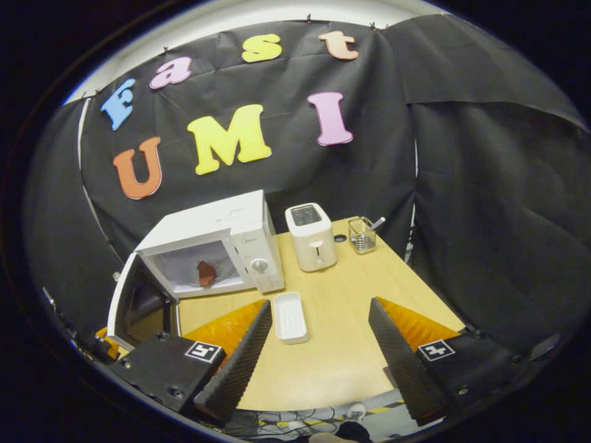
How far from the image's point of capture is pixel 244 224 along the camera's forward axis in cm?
45.6

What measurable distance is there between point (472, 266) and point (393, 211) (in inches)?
22.51

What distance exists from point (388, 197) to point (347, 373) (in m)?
0.938

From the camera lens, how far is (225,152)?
81.3 centimetres

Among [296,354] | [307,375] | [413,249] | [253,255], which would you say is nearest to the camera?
[307,375]

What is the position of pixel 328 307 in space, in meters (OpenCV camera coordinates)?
(0.083, 0.255, 0.465)

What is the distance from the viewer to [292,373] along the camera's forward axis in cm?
29.6

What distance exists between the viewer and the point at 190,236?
0.446 meters

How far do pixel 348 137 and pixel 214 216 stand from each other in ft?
2.278

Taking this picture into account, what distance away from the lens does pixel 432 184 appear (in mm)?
810

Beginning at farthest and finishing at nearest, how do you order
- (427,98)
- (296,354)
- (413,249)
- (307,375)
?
1. (413,249)
2. (427,98)
3. (296,354)
4. (307,375)

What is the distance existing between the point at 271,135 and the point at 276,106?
0.556 ft

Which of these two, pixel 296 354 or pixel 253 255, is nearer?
pixel 296 354

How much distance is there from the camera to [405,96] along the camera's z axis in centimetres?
70.7

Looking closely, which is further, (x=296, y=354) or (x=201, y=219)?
(x=201, y=219)

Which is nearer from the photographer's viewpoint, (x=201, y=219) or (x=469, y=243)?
(x=201, y=219)

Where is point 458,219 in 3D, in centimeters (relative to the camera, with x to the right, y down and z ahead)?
(76.7, -1.9, 69.5)

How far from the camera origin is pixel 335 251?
605 millimetres

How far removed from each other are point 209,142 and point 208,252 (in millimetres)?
559

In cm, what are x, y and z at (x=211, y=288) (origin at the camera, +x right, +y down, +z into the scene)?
(-27.6, 24.2, 55.9)

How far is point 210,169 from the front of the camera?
2.719 ft

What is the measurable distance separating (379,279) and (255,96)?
980 millimetres

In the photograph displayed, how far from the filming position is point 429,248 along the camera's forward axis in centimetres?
96.8
